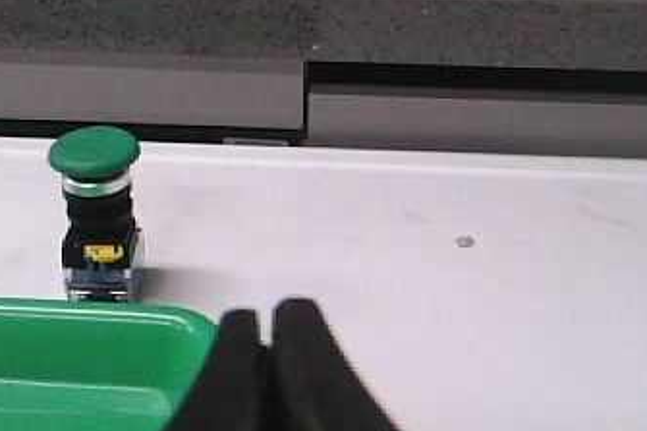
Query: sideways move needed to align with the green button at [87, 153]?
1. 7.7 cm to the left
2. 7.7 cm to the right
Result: 1.
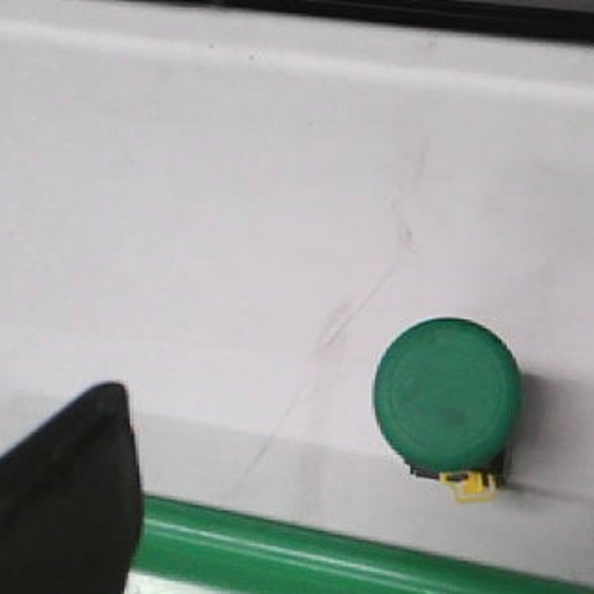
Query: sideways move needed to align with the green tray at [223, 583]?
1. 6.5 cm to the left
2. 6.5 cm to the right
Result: 1.
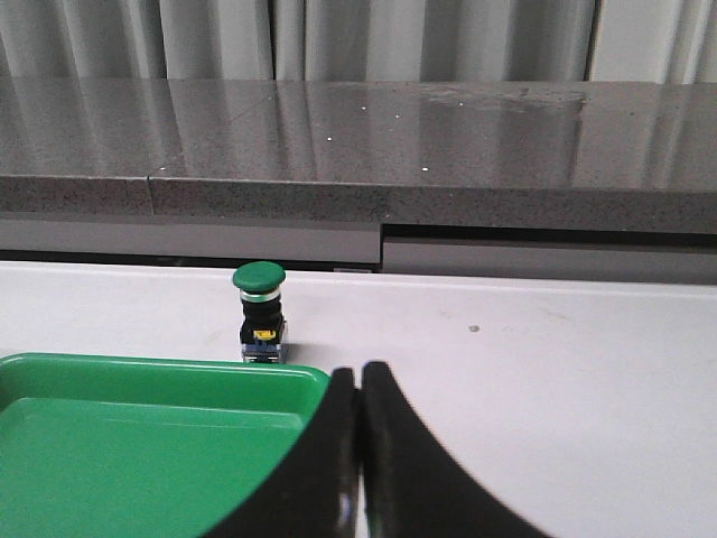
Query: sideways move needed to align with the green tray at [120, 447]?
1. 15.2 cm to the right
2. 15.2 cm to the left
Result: 2.
